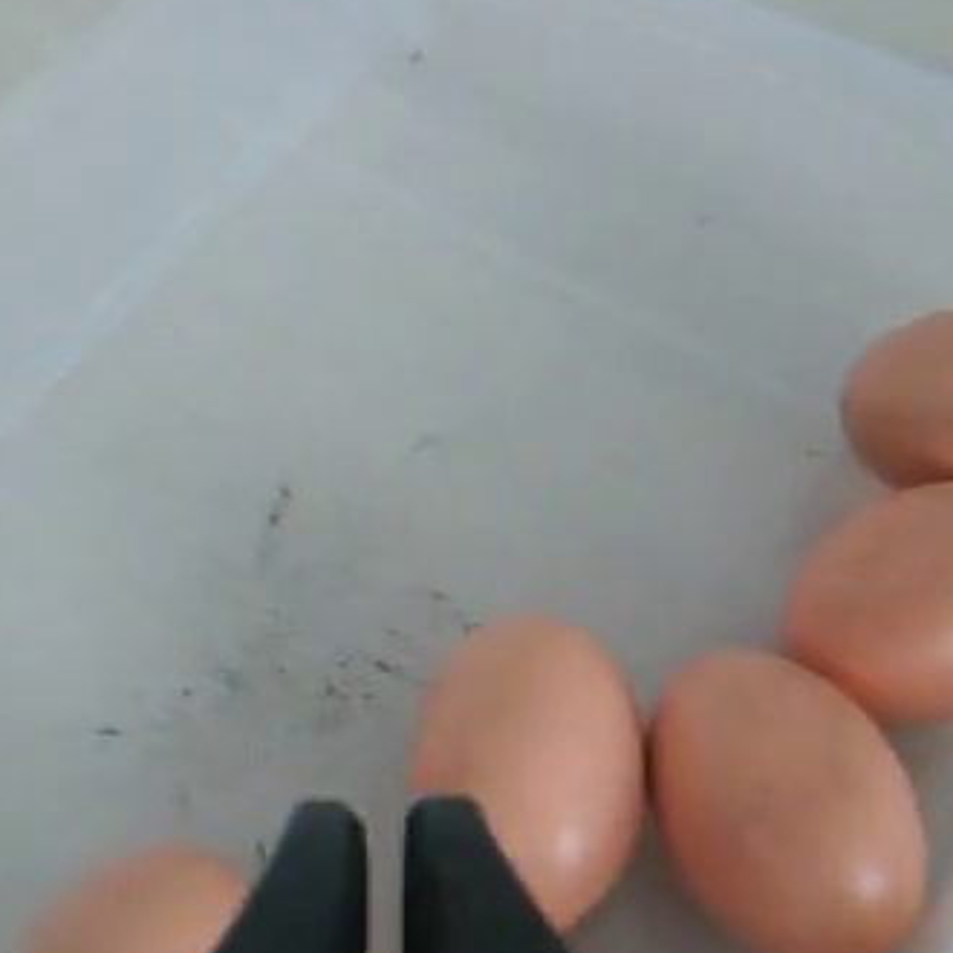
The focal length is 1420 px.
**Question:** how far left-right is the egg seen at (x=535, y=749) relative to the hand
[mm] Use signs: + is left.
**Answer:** -25

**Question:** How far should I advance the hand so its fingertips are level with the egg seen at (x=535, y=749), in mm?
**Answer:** 112

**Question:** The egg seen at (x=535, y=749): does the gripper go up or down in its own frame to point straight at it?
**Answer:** down

